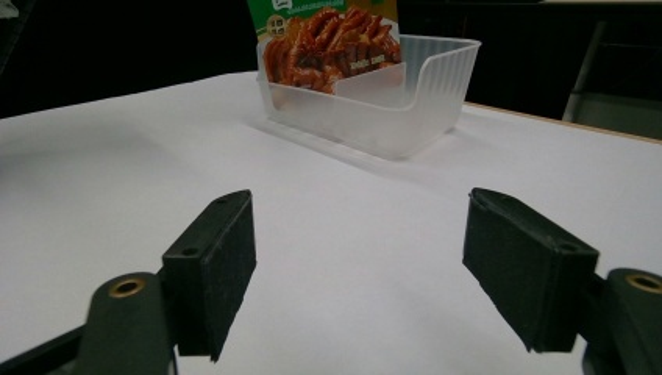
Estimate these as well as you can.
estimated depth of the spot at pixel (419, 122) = 31.1 centimetres
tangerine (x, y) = not found
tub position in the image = (406, 110)
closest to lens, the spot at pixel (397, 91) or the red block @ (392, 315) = red block not found
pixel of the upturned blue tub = not in the image
